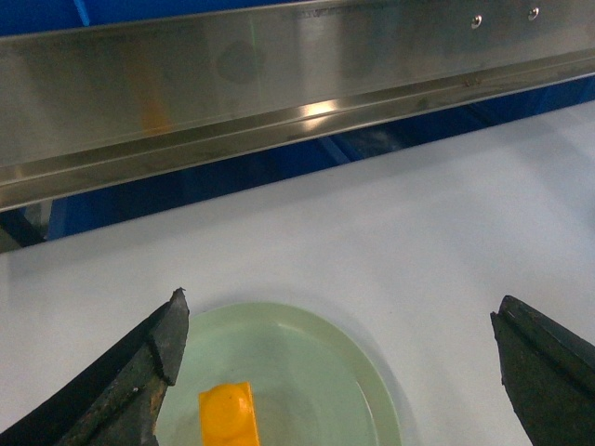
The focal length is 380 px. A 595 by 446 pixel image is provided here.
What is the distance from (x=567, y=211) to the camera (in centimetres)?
37.8

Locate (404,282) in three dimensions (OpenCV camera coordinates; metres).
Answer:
(0.083, 0.043, 0.316)

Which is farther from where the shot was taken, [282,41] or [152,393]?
[282,41]

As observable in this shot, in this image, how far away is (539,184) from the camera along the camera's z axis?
1.308 ft

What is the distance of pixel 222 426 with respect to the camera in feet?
0.62

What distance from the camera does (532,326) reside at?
86 millimetres

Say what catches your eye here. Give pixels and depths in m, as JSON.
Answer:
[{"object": "yellow block", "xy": [228, 413], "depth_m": 0.191}]

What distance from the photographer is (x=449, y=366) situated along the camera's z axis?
27.5 centimetres

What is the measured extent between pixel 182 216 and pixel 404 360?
22.6 centimetres

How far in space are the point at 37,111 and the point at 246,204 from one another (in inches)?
7.09

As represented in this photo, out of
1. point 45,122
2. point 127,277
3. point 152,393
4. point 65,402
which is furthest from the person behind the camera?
point 127,277

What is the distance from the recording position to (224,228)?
1.110 feet

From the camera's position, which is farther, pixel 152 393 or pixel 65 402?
pixel 152 393

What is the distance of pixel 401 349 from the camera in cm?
28.1

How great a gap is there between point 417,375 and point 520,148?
30.8 centimetres

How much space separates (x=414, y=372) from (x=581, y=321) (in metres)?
0.15

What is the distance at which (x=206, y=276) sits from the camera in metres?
0.31

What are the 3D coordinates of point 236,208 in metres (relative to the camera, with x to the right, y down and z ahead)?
(-0.066, -0.021, 0.353)
